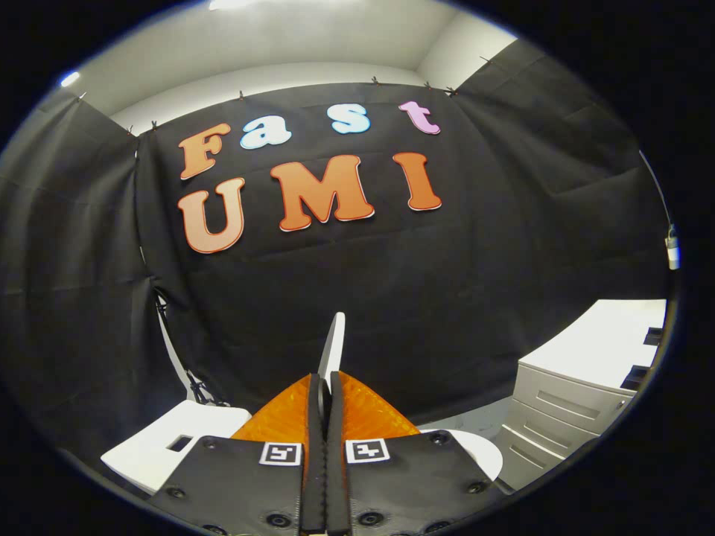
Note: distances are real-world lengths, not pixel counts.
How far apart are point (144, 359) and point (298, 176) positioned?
1.083 m

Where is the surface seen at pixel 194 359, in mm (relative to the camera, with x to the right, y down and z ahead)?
(-778, 513, 908)

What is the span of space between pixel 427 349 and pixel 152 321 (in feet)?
4.027

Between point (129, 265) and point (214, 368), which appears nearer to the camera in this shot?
point (129, 265)

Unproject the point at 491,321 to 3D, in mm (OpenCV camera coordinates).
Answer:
(652, 282, 1019)

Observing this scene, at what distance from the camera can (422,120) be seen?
1.028m

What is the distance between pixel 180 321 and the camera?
2.986 feet

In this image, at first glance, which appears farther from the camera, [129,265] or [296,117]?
[296,117]

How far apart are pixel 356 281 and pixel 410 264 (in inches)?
9.09

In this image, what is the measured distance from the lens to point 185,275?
36.73 inches

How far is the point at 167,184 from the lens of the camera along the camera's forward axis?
87.8 cm

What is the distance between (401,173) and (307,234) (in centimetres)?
51.1

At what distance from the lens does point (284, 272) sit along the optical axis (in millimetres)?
925

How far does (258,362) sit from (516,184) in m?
1.653

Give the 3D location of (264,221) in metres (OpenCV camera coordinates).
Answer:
(-0.369, -0.218, 0.911)

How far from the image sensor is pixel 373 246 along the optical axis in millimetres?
958

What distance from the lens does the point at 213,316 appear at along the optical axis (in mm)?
934

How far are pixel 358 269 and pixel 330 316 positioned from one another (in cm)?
24.3

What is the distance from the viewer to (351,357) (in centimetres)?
94.8

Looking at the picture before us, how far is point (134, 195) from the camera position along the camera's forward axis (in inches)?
32.18
